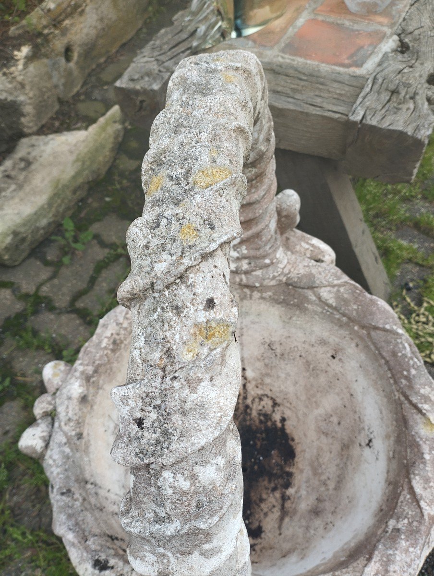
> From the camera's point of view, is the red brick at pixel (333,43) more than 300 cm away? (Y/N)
N.
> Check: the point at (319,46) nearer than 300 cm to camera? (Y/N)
Y.
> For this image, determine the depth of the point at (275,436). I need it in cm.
Approximately 147.3 cm.
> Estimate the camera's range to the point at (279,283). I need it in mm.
Roughly 1450 mm.
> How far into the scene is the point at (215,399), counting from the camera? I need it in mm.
Looks like 982 mm.
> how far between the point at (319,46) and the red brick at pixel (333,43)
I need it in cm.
Close to 3.1 cm.
